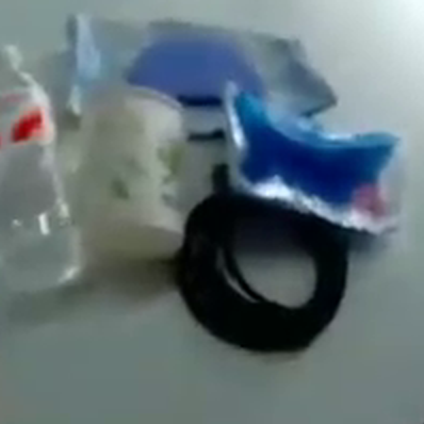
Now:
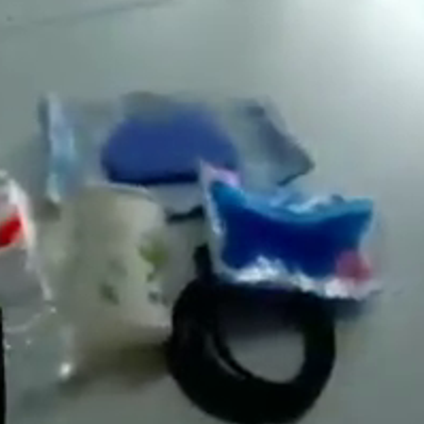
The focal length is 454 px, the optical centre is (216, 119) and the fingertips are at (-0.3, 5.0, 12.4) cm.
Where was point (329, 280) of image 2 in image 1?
[345, 210]
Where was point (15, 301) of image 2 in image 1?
[27, 198]
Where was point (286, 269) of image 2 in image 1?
[303, 192]
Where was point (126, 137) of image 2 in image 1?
[152, 59]
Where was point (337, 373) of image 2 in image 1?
[348, 302]
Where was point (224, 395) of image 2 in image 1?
[232, 315]
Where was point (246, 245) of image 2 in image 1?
[266, 162]
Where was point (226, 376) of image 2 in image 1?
[235, 296]
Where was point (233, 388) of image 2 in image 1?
[241, 309]
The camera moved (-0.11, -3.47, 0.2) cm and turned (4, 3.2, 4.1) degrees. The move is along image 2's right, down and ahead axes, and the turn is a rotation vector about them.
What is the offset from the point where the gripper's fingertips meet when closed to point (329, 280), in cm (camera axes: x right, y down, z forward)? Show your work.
Same point in image 1: (345, 210)
Lens distortion: too large to triangulate
Depth by eye ≈ 28.6 cm
Right of the camera ≈ 7.6 cm
Down from the camera ≈ 10.8 cm
Offset = (right, down, depth) - fingertips = (7.6, 10.8, 28.6) - (-0.3, 5.0, 12.4) = (7.9, 5.8, 16.2) cm
Would the fingertips close on that exact spot? no
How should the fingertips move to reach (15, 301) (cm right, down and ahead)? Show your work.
Same point in image 1: (27, 198)
Lens distortion: too large to triangulate
Depth by eye ≈ 24.0 cm
Right of the camera ≈ -12.2 cm
Down from the camera ≈ 11.0 cm
Offset = (right, down, depth) - fingertips = (-12.2, 11.0, 24.0) - (-0.3, 5.0, 12.4) = (-11.9, 6.0, 11.6) cm
Would the fingertips close on that exact spot? no
